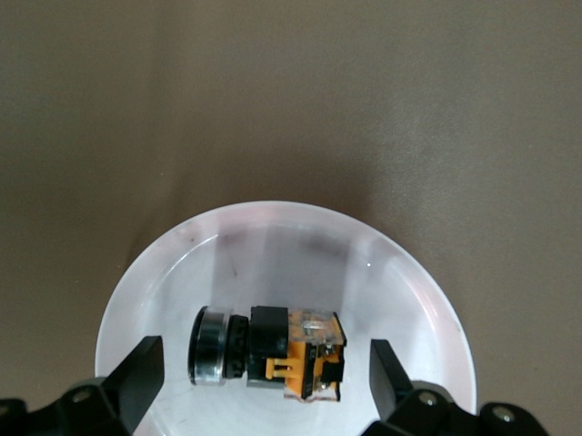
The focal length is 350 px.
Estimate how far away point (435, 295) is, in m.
0.157
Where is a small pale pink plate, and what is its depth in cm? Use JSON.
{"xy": [164, 272], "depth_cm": 18.1}
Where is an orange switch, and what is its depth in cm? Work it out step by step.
Location: (269, 354)
Opposite edges: (190, 342), (342, 359)
Span in the image = √((342 - 190)² + (359 - 342)²) = 153 px
True span ≈ 6.6 cm
Distance = focal length · true span / span in the image = 350 · 6.6 / 153 = 15.1 cm
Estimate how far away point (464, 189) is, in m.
0.165
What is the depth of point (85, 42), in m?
0.180
